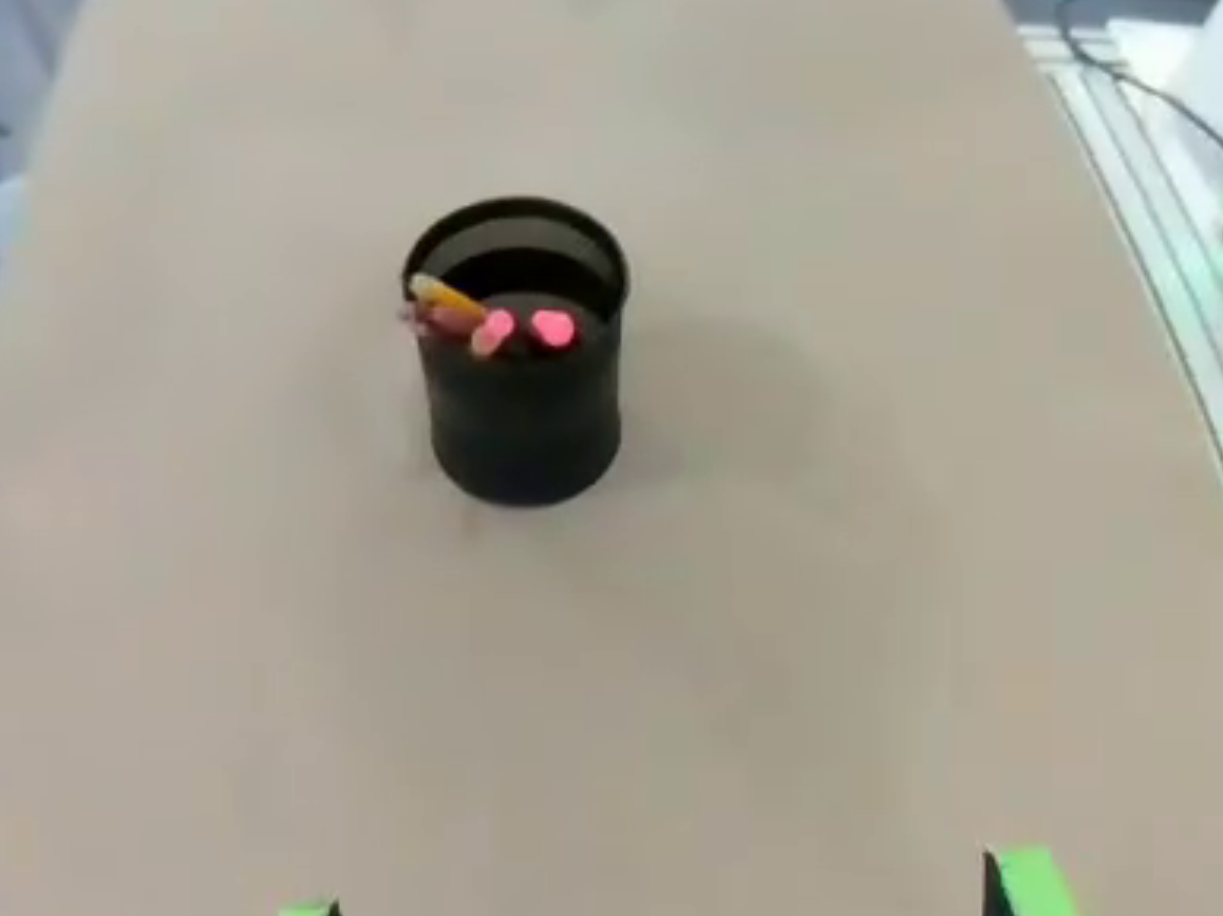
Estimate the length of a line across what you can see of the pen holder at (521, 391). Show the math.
Actual size ≈ 12.3 cm
Edges: (516, 198), (516, 505)
Size in the image = 505 - 198 = 307 px
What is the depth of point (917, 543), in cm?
47.8
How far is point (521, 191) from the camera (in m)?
0.55
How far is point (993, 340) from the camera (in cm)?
52.9
